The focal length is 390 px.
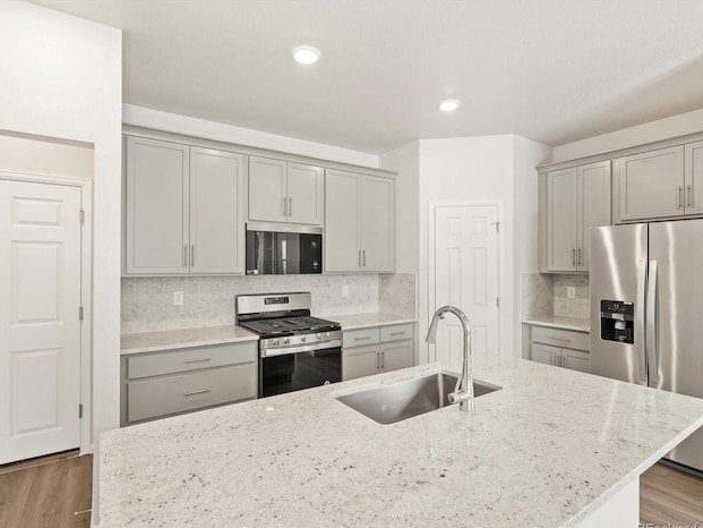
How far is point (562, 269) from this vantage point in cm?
379

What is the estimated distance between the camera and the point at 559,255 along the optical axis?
381 centimetres

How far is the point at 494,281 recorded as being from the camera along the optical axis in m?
3.76

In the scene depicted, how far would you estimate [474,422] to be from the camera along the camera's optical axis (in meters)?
1.36

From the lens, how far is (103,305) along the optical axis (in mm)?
2102

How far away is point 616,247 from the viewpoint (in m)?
2.95

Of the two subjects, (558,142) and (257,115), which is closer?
(257,115)

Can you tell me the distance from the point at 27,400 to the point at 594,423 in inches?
135

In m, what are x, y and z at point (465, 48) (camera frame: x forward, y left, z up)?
(2.31, -0.67, 1.26)

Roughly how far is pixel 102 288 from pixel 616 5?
2.96 metres

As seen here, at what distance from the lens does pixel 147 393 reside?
2.56m

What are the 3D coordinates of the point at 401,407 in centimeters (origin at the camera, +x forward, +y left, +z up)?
(182, -23, -66)

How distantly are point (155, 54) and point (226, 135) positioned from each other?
1165mm

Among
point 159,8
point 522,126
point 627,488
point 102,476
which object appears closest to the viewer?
point 102,476

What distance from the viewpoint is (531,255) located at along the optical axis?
396 centimetres

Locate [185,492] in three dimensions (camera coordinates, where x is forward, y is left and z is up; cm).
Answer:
(94, 40, -55)

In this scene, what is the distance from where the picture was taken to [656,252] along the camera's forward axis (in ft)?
9.01

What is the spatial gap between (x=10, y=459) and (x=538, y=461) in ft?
11.0

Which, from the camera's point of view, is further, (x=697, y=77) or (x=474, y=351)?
(x=474, y=351)

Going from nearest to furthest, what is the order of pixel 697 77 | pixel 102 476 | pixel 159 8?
pixel 102 476, pixel 159 8, pixel 697 77

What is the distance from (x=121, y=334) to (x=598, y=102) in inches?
160

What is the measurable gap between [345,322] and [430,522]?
9.44ft

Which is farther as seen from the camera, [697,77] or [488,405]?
[697,77]
